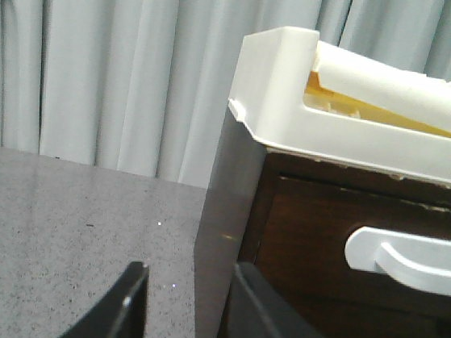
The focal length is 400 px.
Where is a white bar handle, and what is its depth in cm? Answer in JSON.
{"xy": [415, 260], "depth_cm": 26.4}
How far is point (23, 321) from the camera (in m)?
0.36
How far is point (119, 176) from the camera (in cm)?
77.0
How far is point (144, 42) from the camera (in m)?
0.71
